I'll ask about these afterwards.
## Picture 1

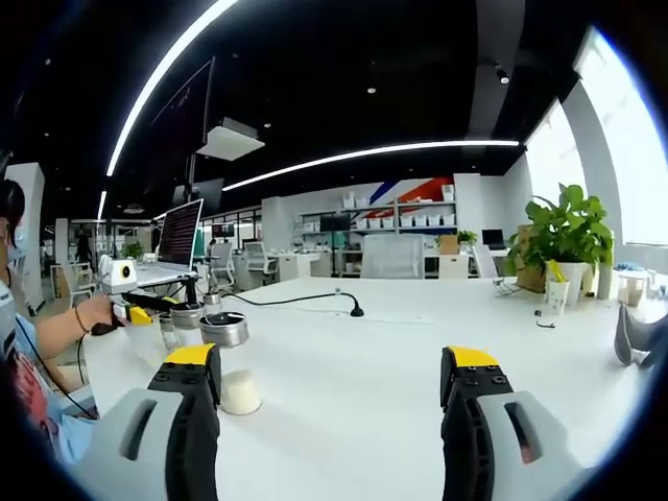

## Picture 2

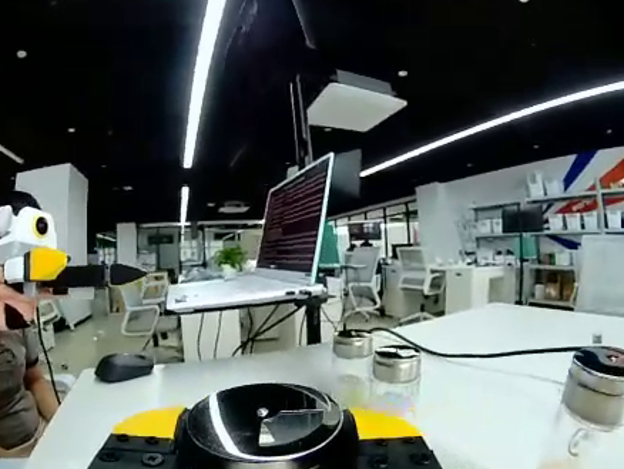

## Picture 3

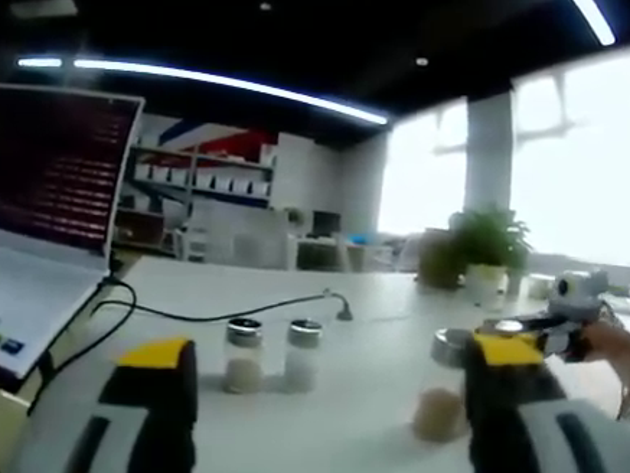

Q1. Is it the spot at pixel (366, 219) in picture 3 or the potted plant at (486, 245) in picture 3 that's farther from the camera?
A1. the spot at pixel (366, 219) in picture 3

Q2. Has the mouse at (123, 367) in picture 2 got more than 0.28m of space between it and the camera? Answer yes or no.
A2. yes

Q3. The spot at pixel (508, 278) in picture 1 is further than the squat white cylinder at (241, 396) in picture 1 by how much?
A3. 0.638m

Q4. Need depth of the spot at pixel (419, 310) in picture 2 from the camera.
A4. 3.620m

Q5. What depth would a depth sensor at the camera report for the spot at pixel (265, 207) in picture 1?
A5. 5.610m

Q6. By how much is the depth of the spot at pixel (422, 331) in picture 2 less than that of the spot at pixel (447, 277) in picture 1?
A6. 1.901m

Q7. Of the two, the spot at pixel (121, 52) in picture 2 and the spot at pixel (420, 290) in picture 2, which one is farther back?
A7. the spot at pixel (420, 290) in picture 2

